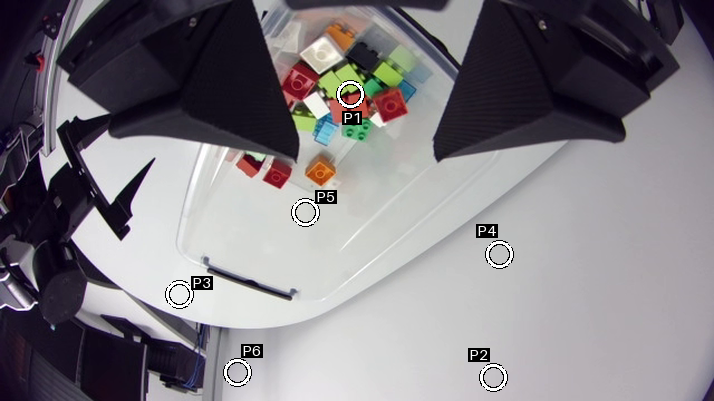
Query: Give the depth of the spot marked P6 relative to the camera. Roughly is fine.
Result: 40 in
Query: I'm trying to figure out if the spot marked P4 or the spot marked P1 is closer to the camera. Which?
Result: the spot marked P1
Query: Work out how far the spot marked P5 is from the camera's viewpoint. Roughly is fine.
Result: 15 in
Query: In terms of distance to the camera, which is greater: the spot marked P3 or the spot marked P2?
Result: the spot marked P3
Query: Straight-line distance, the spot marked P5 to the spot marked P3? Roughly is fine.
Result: 22 in
